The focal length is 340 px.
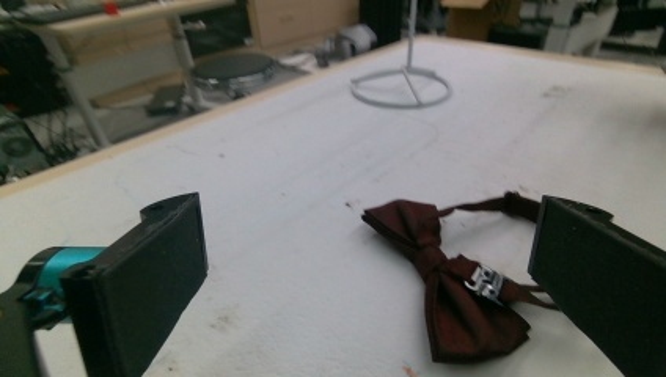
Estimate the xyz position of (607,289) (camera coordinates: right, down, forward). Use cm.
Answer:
(5.9, 2.2, 7.2)

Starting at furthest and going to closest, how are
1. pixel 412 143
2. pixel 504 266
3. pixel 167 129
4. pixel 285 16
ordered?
pixel 285 16, pixel 167 129, pixel 412 143, pixel 504 266

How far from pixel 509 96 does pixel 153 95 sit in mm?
2341

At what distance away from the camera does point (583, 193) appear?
275 mm

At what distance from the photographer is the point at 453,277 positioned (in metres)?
0.19

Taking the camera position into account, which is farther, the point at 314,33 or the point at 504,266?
the point at 314,33

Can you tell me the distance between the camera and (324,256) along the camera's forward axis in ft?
0.77

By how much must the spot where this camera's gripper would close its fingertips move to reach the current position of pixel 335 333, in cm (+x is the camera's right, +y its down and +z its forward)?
(-0.8, 7.3, 7.6)

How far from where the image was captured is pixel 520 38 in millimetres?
2019

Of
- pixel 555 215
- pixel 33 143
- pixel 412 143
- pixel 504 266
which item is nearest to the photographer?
pixel 555 215

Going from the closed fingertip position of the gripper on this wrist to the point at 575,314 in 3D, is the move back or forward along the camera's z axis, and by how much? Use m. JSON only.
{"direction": "back", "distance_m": 0.033}

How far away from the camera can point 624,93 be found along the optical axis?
1.410 ft

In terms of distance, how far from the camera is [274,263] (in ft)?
0.77

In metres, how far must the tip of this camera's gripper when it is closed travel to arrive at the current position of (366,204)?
0.17

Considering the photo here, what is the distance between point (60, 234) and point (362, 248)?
23.9 cm

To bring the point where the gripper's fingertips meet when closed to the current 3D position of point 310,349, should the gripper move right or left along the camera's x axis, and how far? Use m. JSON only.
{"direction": "left", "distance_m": 0.022}

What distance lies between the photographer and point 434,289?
190mm

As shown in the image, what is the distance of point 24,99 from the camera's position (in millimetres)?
2051

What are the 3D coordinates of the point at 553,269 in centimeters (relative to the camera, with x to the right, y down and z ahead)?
(5.8, 2.1, 8.8)

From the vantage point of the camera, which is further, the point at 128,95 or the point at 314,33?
the point at 314,33

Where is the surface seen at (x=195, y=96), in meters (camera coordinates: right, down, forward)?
(-0.791, -0.529, 1.954)

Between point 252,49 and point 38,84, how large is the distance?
4.758 feet

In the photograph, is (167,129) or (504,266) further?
(167,129)

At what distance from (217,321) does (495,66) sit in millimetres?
536

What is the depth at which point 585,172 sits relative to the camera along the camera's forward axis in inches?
11.73

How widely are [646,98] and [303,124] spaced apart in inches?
16.56

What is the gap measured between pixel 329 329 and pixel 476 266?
0.09 metres
